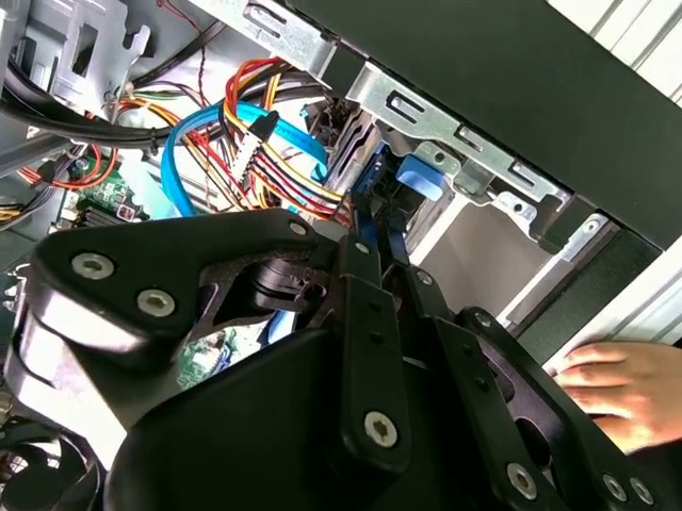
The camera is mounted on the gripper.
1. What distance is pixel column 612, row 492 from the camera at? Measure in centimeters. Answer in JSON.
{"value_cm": 7.8}
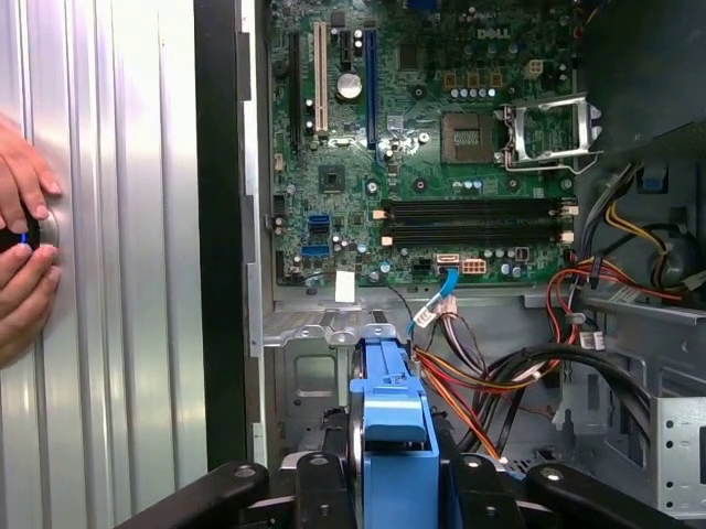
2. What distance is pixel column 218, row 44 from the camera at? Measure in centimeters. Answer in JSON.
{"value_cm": 19.9}
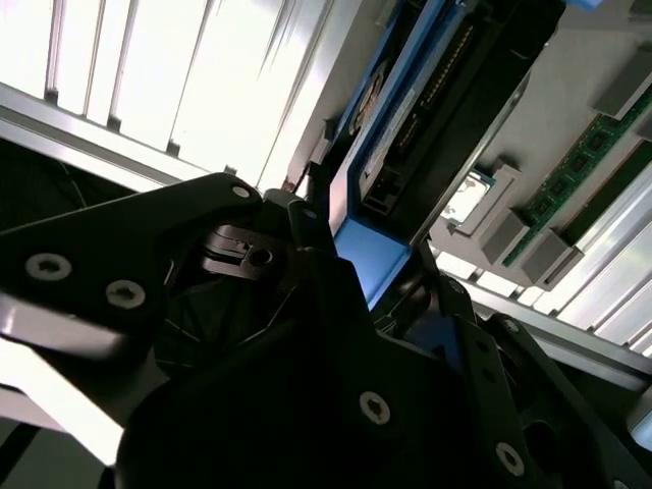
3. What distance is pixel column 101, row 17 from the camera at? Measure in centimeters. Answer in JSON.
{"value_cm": 22.5}
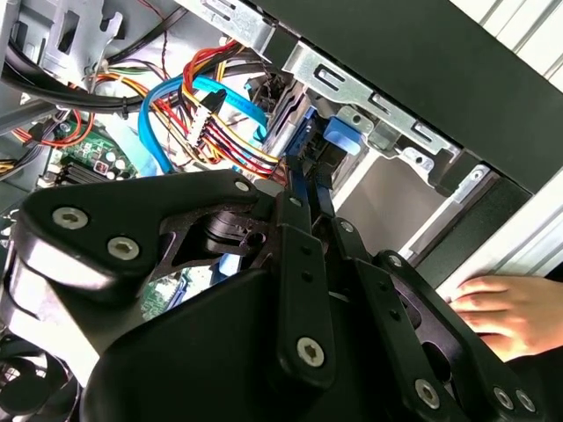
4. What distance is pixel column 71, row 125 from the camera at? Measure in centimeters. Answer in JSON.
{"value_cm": 29.4}
